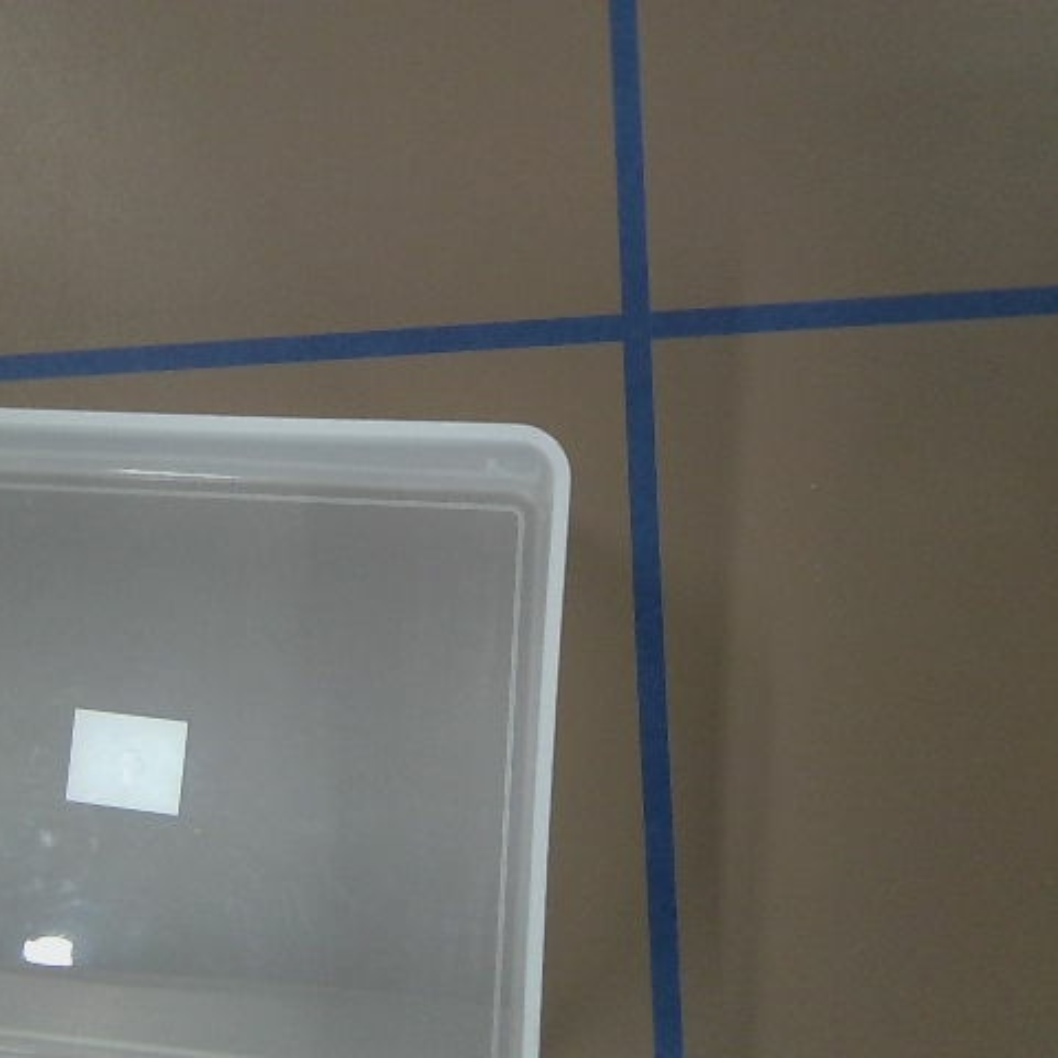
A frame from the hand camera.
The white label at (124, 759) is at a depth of 0.391 m.
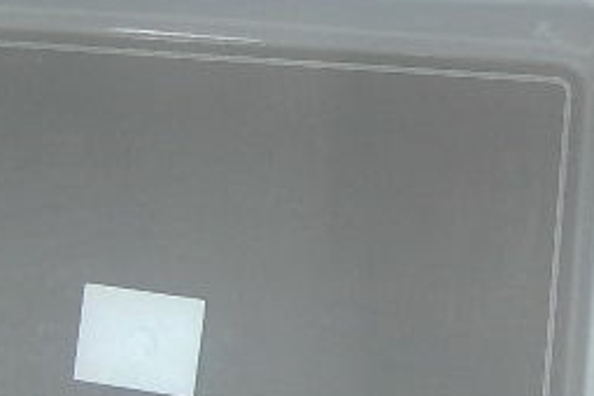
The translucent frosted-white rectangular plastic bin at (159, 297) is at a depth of 0.386 m.
